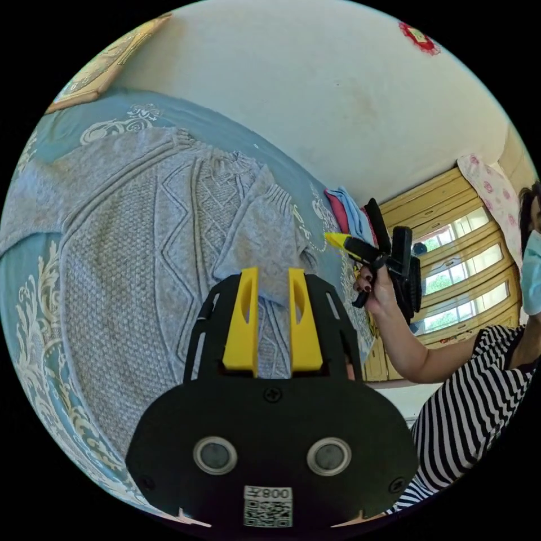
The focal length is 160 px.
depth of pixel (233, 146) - 11.7 inches
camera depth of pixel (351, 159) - 24.6 inches
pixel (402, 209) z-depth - 39.4 inches
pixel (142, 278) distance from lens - 4.8 inches
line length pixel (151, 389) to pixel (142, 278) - 4.2 inches
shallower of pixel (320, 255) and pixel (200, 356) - pixel (200, 356)
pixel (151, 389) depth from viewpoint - 3.7 inches
